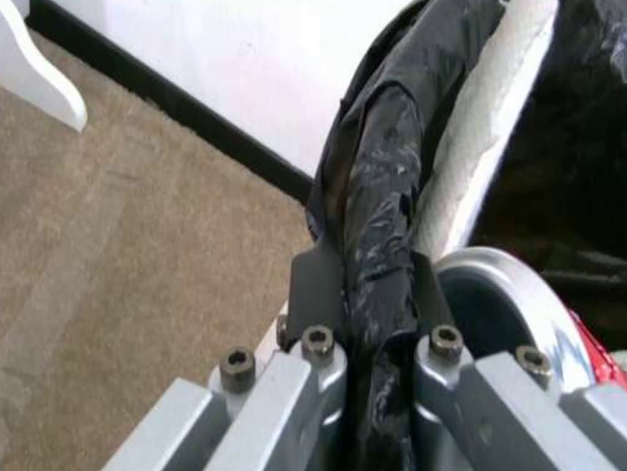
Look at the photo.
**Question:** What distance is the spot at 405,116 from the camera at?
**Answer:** 11.2 centimetres

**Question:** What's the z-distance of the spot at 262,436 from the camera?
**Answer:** 6.8 centimetres

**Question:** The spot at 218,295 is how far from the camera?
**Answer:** 61.0 centimetres

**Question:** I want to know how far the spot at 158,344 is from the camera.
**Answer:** 53.2 centimetres

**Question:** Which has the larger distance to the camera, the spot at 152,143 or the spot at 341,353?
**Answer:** the spot at 152,143

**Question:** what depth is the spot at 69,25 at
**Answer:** 63.3 centimetres

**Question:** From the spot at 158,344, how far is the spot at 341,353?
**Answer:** 49.8 centimetres

